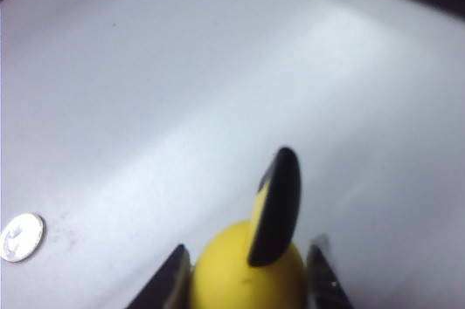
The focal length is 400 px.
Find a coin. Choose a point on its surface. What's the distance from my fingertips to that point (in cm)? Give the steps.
Where the fingertips would meet: at (247, 252), depth ~ 9.6 cm
Coin: at (22, 234), depth ~ 16.2 cm
Forward = object depth - fingertip depth = 16.2 - 9.6 = 6.6 cm
Right of the fingertips ~ -9.8 cm
Down from the fingertips ~ 1.8 cm
Distance = sqrt(forward**2 + right**2 + down**2) = sqrt(6.6**2 + (-9.8)**2 + 1.8**2) = 12.0 cm
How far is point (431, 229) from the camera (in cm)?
13.0
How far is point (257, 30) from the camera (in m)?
0.194
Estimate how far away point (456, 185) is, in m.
0.136
